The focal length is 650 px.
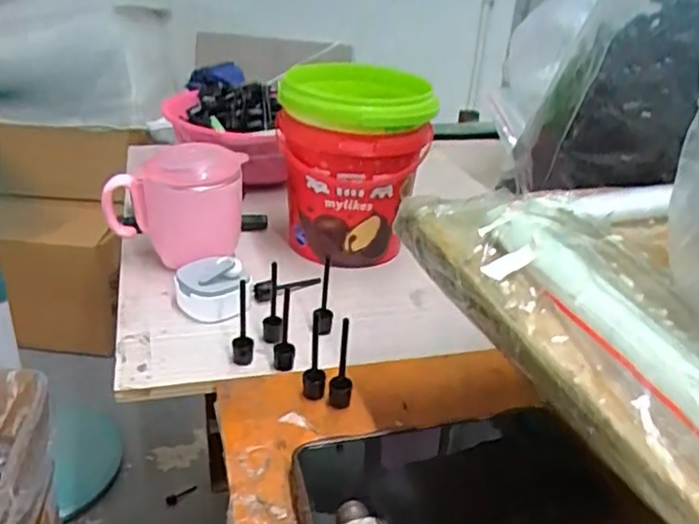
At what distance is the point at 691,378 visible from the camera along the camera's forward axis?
21.3cm

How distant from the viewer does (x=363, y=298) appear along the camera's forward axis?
54.1 cm

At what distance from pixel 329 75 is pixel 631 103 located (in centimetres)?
27.7

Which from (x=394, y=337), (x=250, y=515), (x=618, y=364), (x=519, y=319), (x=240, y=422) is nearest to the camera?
(x=618, y=364)

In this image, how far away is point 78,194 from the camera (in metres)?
1.487

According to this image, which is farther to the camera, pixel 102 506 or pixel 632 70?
pixel 102 506

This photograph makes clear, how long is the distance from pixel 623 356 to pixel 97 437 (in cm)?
129.3

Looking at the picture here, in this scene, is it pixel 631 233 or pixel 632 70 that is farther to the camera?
pixel 632 70

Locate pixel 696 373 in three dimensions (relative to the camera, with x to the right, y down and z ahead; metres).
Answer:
(0.114, 0.036, 0.214)

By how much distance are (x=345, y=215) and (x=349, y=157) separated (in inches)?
2.01

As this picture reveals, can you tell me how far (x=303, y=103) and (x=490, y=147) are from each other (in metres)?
0.431

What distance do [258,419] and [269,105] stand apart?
1.356 feet

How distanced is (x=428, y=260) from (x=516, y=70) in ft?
1.556

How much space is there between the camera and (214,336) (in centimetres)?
47.4

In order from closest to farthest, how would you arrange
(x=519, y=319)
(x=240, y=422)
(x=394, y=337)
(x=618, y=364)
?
(x=618, y=364), (x=519, y=319), (x=240, y=422), (x=394, y=337)

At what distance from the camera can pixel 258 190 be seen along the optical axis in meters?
0.713

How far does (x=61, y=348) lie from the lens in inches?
60.29

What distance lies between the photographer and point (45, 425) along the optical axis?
0.759 metres

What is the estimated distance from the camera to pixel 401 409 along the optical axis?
410mm

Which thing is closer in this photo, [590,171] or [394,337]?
[590,171]

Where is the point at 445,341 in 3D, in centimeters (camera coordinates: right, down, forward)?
(7.6, 6.2, 51.4)

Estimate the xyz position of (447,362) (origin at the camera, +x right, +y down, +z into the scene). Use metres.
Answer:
(0.069, 0.071, 0.461)

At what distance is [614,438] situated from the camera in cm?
21.6
